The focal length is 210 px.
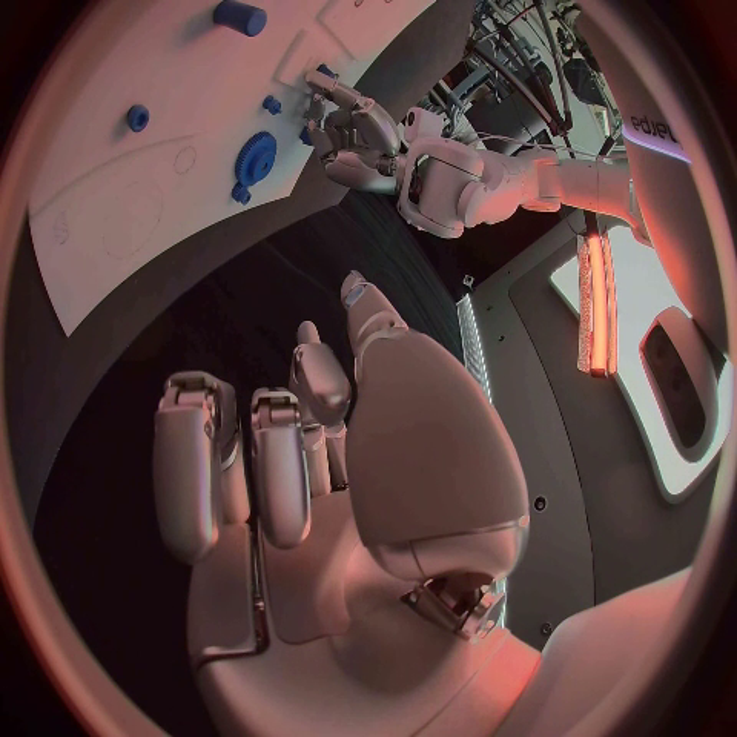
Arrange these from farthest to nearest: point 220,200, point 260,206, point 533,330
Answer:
point 533,330, point 260,206, point 220,200

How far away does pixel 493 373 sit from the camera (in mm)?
1607

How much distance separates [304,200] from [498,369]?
178.8 centimetres

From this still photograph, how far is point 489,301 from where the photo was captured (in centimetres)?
211.3

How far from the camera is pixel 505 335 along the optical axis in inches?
66.40

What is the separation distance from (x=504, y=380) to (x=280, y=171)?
1823 millimetres

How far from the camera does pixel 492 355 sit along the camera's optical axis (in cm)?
172.2

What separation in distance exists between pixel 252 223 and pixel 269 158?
0.156 m

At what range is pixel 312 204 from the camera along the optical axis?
1.662 ft

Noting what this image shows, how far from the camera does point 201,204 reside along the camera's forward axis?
0.168 meters

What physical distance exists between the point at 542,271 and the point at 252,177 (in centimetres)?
257.7

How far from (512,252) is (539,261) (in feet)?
1.455

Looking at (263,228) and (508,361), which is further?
(508,361)

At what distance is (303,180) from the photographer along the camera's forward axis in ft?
1.171

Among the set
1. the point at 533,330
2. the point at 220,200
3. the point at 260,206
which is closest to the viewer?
the point at 220,200

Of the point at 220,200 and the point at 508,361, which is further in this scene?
the point at 508,361

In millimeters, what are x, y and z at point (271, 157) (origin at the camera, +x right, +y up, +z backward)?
(-114, 210, -192)

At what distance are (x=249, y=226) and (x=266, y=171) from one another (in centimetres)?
14.2

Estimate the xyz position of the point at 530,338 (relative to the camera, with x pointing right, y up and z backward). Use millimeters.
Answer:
(1454, 206, -1442)

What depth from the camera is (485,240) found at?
2.150 metres

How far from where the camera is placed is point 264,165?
196mm

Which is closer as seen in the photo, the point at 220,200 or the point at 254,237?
the point at 220,200

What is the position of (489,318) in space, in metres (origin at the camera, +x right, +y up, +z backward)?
(1.376, 0.433, -1.988)
